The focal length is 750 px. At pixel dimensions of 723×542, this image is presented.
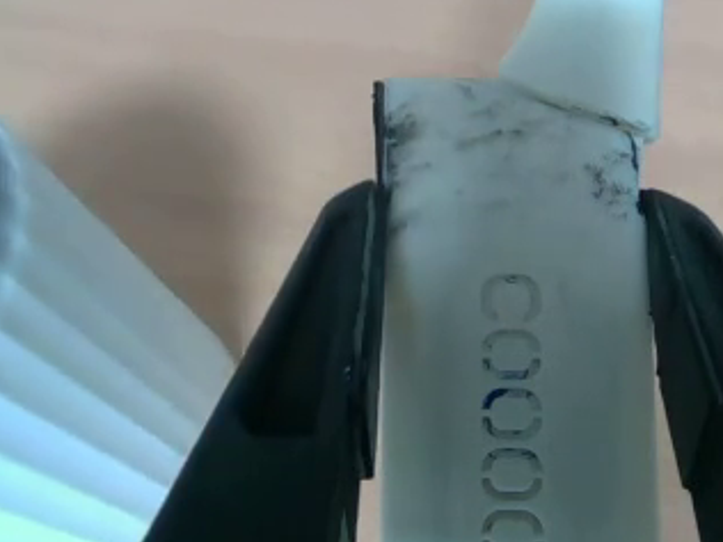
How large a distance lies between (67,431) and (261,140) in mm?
270

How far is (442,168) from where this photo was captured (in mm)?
134

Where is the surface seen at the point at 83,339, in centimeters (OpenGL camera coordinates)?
(-8.7, -2.1, -25.2)

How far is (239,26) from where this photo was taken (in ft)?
1.77

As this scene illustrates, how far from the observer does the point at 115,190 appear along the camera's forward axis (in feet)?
1.62

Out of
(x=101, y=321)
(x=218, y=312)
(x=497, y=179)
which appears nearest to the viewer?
(x=497, y=179)

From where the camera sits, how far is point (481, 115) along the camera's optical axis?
136 millimetres

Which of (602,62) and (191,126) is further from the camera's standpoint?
(191,126)

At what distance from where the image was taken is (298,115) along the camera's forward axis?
48.8 cm

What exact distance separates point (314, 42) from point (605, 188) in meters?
0.42

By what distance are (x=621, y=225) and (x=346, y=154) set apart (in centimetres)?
34.6

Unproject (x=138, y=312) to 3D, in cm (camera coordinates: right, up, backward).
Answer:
(-8.1, -1.5, -28.9)

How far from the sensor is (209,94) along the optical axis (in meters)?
0.51

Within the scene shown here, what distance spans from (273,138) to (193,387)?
0.21 meters

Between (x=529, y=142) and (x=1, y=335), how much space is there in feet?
0.52

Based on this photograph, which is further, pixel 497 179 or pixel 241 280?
pixel 241 280

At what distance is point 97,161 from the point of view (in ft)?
1.66

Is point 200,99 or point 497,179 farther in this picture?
point 200,99

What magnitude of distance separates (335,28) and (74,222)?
12.39 inches

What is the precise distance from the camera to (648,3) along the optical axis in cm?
14.9

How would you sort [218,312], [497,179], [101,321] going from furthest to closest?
1. [218,312]
2. [101,321]
3. [497,179]

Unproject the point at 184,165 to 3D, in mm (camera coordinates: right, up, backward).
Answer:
(-111, 67, -490)

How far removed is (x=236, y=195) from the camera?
0.47m
